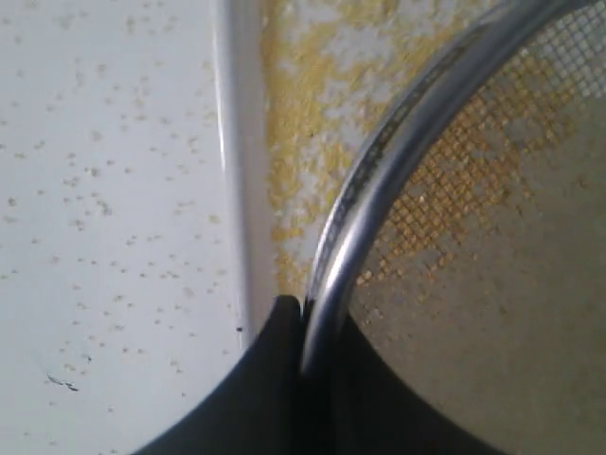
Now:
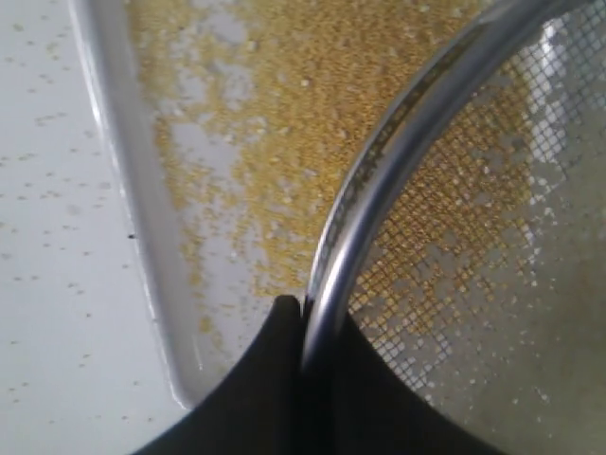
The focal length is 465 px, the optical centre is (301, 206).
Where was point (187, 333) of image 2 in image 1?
hidden
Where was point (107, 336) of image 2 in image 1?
hidden
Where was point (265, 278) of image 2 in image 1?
hidden
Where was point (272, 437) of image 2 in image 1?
on the gripper
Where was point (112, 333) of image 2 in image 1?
hidden
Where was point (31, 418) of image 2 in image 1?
out of view
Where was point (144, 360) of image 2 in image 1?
hidden
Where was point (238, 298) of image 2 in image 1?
hidden
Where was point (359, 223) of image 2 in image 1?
moved
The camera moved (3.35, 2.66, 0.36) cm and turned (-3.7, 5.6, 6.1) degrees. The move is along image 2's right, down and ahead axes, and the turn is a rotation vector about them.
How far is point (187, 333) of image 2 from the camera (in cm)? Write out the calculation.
Match in image 1: hidden, so can't triangulate
Depth ≈ 21.5 cm
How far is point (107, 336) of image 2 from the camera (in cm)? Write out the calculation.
Match in image 1: hidden, so can't triangulate
Depth ≈ 21.1 cm
